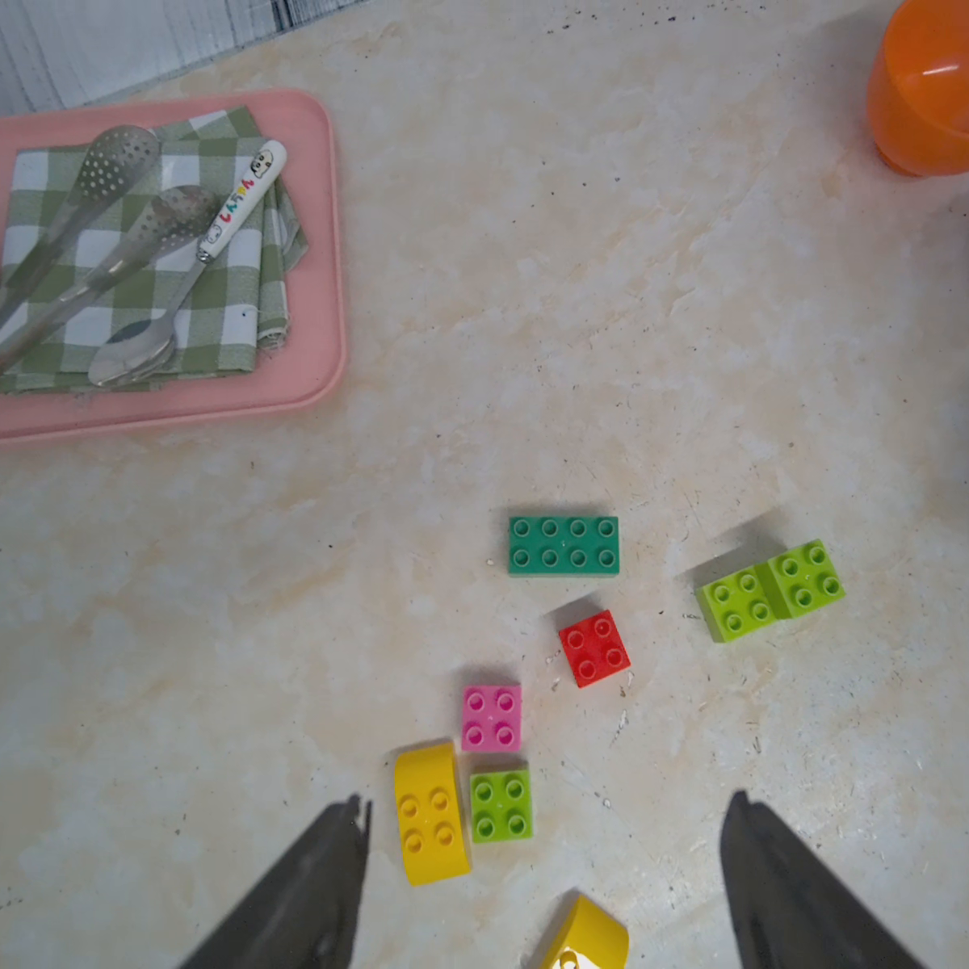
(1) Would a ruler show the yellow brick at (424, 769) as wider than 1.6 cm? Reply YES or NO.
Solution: YES.
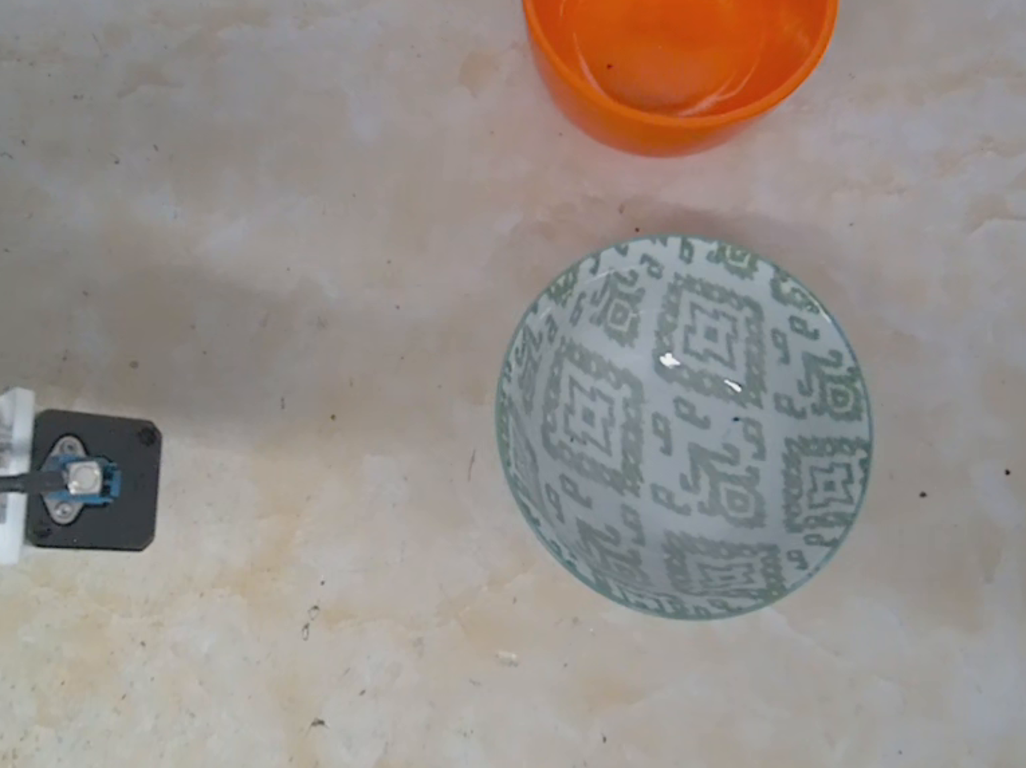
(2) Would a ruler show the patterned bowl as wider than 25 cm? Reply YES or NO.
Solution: NO.
